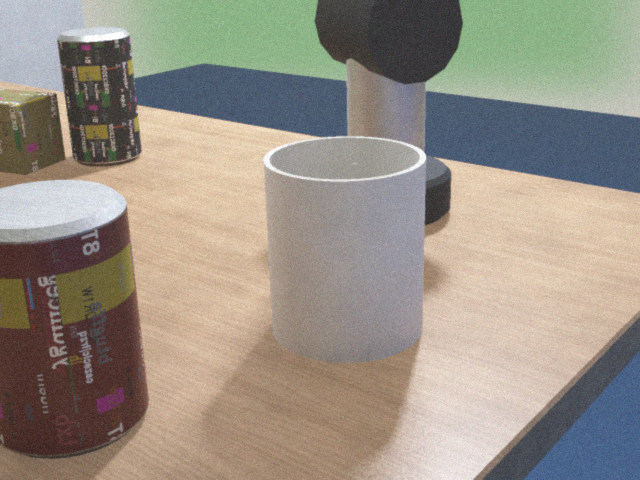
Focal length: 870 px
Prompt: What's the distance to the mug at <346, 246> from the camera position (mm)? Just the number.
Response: 437

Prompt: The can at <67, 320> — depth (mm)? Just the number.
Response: 362

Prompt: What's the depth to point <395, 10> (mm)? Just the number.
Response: 589

